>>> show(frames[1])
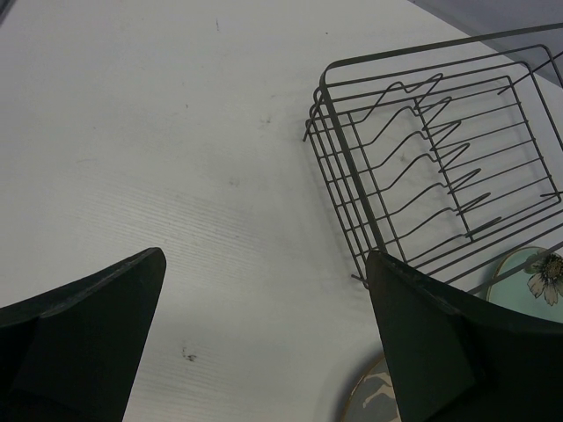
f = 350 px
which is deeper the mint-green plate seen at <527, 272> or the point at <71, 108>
The mint-green plate seen at <527, 272>.
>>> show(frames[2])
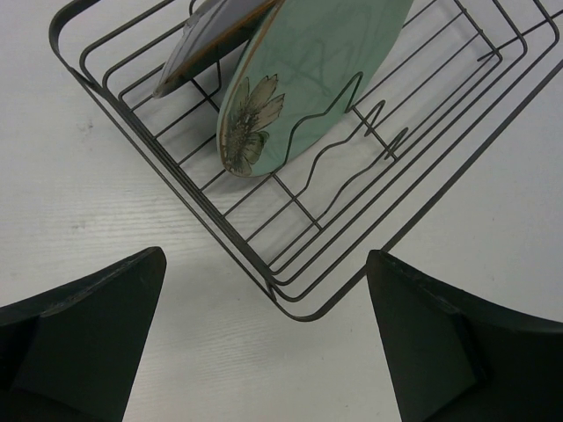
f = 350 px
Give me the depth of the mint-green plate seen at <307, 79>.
0.252 m.
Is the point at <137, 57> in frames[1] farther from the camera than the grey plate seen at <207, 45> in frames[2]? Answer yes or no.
Yes.
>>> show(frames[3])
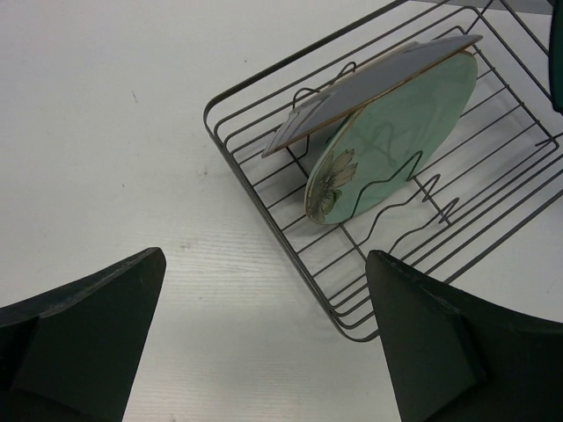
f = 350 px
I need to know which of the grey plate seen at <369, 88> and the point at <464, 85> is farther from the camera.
The point at <464, 85>.
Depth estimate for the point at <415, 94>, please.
0.285 m.
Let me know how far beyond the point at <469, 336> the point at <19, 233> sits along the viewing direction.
0.308 m.
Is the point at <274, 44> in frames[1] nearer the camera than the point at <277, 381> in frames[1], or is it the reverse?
The point at <277, 381> in frames[1].
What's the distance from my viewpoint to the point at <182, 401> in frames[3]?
0.355 m.
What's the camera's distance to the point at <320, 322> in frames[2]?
0.340 m.
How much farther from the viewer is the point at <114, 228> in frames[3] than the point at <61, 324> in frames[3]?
0.309 m.
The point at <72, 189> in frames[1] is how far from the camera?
0.338 m.
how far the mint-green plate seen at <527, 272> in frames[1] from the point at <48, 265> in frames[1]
0.592 m.
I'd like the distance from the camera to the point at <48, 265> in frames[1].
0.320 m.
